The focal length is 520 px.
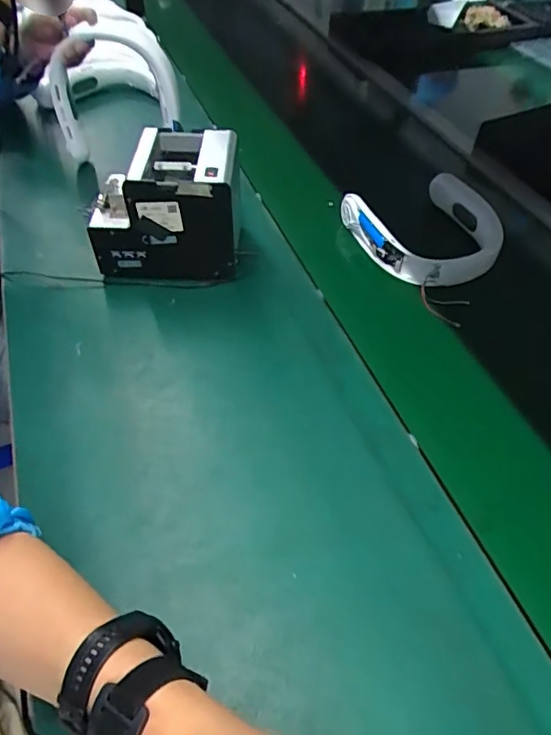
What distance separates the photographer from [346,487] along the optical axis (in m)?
0.52

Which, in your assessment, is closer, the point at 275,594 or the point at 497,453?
the point at 275,594

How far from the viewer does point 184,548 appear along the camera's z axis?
1.557ft

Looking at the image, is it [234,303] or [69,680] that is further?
[234,303]

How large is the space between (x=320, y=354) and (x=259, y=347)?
0.08 meters

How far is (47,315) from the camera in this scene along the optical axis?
0.66 m

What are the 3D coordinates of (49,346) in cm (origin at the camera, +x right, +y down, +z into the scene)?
(-28.2, -2.7, 64.3)

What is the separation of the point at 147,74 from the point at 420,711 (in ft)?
3.63

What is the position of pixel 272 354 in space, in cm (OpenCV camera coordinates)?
(-0.4, -1.6, 64.1)

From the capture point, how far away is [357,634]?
0.43 m

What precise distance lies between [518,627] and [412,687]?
10.2cm

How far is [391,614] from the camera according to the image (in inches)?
17.21

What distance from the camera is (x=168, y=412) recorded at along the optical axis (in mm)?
575

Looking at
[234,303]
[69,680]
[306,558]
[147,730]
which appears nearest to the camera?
[147,730]

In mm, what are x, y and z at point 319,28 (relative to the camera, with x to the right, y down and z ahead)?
(119, -910, 1392)

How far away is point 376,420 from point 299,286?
0.764 ft

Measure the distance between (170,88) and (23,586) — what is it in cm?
70.3

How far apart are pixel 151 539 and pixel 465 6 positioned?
1.67m

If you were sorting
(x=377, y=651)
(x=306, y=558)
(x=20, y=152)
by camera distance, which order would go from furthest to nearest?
(x=20, y=152), (x=306, y=558), (x=377, y=651)

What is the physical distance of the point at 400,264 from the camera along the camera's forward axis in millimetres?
734

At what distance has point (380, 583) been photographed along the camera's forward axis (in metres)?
0.45

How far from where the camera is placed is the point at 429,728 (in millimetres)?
387

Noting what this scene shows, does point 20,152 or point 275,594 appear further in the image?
point 20,152
